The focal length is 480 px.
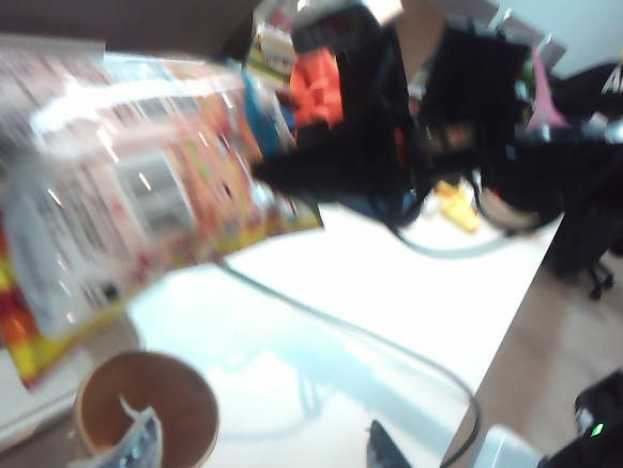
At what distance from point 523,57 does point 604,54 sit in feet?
13.226

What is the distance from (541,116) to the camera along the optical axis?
1.231 meters

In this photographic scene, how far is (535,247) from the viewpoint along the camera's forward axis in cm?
102.5

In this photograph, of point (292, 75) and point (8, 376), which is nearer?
point (8, 376)

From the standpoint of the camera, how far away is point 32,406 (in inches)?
12.67

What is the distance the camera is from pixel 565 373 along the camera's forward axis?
220.3cm

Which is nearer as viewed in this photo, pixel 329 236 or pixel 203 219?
pixel 203 219

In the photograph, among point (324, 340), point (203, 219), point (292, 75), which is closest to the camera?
point (203, 219)

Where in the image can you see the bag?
(117, 200)

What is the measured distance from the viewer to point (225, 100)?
0.246 meters

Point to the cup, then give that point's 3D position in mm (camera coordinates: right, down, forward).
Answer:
(184, 409), at (-76, 105, 289)

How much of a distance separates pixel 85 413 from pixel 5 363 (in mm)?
128

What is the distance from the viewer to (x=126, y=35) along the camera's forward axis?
28.94 inches

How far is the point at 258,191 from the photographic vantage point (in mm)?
256

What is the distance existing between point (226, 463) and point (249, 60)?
70.4 cm

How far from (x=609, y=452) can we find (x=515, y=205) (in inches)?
9.30

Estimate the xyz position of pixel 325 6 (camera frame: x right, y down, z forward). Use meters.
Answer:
(0.009, -0.138, 0.299)

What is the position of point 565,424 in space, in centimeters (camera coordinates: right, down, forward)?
(99.2, 74.5, 189.8)

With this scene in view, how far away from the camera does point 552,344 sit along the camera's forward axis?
7.750ft
